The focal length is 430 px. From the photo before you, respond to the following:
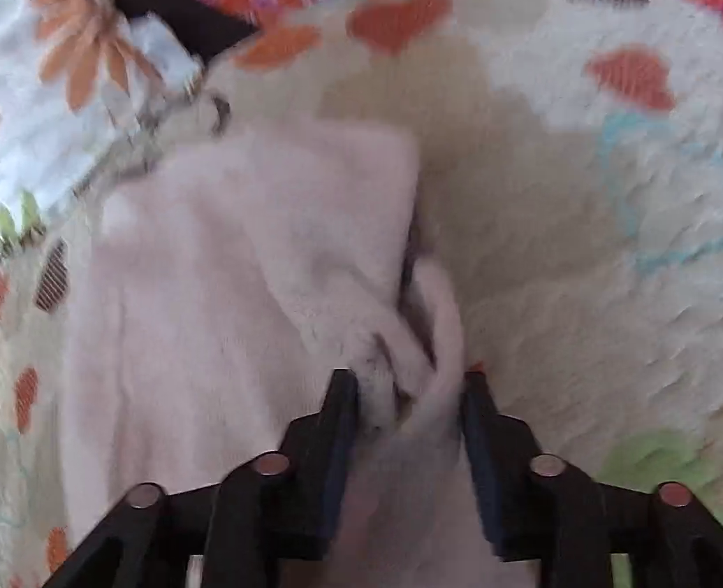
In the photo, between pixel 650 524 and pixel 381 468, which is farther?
pixel 381 468

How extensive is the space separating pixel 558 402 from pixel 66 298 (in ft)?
1.27

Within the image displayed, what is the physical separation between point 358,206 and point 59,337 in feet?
1.01

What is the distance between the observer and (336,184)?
189mm

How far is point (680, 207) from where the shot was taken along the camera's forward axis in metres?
0.17

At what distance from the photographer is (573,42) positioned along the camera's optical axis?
8.67 inches

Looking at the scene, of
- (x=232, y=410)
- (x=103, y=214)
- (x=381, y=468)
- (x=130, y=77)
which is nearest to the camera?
(x=381, y=468)

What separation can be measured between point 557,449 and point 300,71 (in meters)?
0.31

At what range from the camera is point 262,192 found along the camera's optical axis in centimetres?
20.8

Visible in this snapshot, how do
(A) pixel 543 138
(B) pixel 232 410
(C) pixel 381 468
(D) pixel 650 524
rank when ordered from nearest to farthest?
1. (D) pixel 650 524
2. (C) pixel 381 468
3. (B) pixel 232 410
4. (A) pixel 543 138

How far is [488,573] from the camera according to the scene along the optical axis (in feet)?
0.41

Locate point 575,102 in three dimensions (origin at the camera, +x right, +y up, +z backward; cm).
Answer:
(12.1, 11.0, -20.7)

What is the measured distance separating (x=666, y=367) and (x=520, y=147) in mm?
135

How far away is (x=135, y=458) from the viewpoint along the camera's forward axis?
164 millimetres

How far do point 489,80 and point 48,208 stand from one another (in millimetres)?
453

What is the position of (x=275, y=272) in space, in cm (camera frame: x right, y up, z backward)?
(-3.6, 0.9, -17.5)

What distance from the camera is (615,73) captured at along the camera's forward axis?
0.666 ft

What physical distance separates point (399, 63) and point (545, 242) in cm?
16.4

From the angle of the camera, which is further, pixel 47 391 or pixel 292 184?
pixel 47 391

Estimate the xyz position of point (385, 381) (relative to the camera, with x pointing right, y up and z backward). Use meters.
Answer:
(0.007, -0.026, -0.127)

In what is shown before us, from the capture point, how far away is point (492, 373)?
17.3 cm

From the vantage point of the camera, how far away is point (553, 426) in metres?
0.15

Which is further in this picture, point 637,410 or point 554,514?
point 637,410
